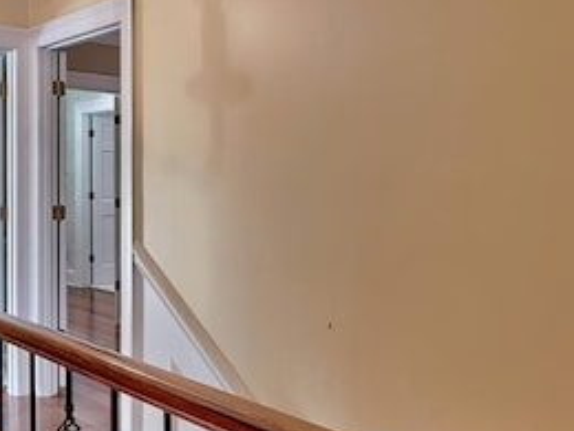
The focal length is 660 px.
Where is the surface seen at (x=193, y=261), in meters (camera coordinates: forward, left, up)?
(2.80, 0.41, -0.20)

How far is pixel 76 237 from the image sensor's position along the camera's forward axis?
7.13 meters

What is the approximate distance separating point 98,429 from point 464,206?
2.20m

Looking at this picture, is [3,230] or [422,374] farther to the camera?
[3,230]

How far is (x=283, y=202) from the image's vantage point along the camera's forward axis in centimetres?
249

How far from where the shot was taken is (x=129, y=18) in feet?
9.87

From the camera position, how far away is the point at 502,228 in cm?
202

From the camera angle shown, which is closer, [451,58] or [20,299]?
[451,58]

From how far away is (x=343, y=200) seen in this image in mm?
2333

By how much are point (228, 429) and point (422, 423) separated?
1255mm

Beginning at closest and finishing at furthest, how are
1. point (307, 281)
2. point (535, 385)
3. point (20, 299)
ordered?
point (535, 385) → point (307, 281) → point (20, 299)

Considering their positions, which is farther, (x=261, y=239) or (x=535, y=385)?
(x=261, y=239)

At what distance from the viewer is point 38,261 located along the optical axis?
3.56 metres

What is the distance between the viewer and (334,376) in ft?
7.76

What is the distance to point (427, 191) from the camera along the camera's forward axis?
2159 millimetres

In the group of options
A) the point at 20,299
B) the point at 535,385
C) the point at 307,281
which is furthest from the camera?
the point at 20,299

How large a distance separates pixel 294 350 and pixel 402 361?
0.43 m

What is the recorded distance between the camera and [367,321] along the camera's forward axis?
2284mm

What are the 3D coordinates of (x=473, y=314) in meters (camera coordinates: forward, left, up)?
(2.07, -0.53, -0.29)

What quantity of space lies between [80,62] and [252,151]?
10.0ft

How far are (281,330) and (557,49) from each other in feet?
4.21

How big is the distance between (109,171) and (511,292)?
5.86 metres

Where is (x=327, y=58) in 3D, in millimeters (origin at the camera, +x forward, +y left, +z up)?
(2358, -126, 546)
